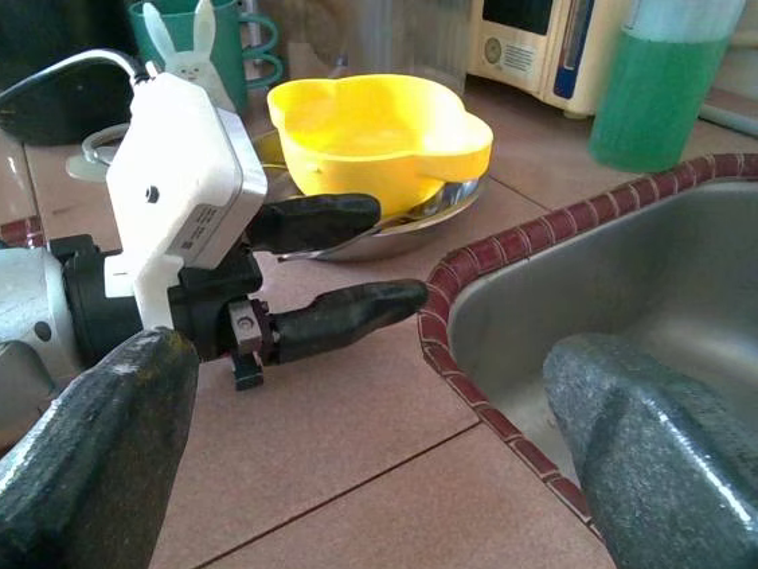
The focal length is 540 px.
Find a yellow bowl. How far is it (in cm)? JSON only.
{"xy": [389, 137], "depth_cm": 34.8}
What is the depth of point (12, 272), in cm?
18.7
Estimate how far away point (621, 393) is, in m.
0.076
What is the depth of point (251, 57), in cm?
43.5
